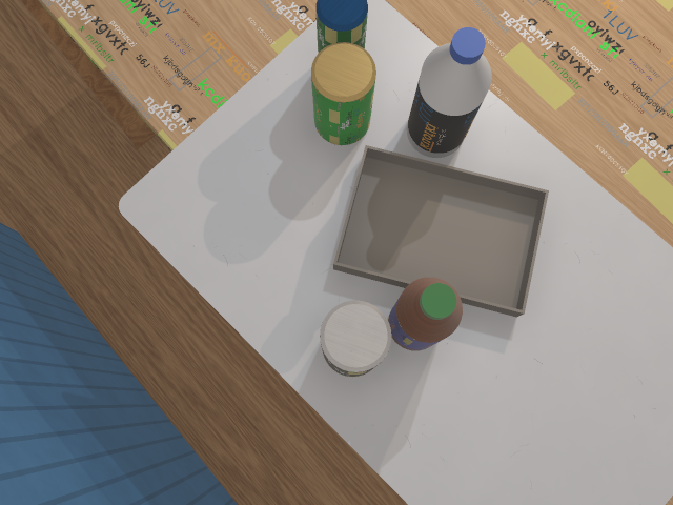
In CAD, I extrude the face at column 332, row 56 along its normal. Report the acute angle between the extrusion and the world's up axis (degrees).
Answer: 0°
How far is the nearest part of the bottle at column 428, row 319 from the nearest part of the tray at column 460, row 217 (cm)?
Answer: 0.6 centimetres
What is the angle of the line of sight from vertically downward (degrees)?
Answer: 13°
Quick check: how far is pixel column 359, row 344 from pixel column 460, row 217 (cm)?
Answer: 22.9 centimetres
